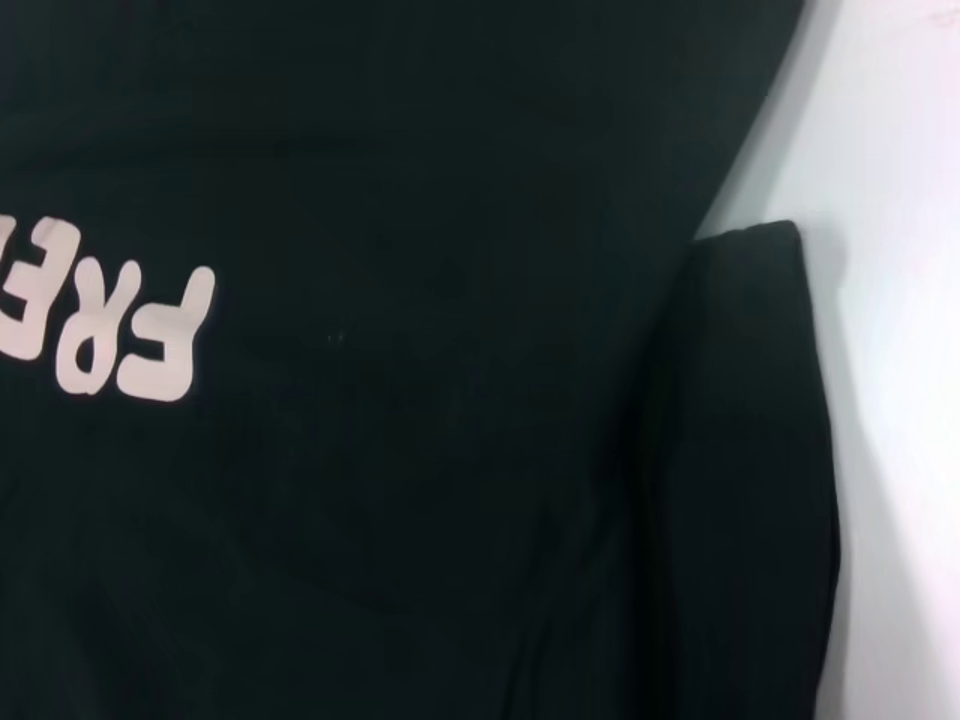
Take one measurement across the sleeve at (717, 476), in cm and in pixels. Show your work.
Actual span ≈ 4.7 cm
Edge pixels: (626, 483), (832, 468)
Apparent span = sqrt((832 - 626)^2 + (483 - 468)^2) = 207 px
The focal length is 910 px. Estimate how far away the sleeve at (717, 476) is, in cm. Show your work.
Distance = focal length * actual span / apparent span = 910 * 4.7 / 207 = 20.7 cm
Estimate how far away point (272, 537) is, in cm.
26.5
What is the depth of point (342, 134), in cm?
28.9
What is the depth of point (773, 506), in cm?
20.0
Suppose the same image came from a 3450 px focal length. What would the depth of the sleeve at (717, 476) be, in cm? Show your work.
Distance = focal length * actual span / apparent span = 3450 * 4.7 / 207 = 78.3 cm
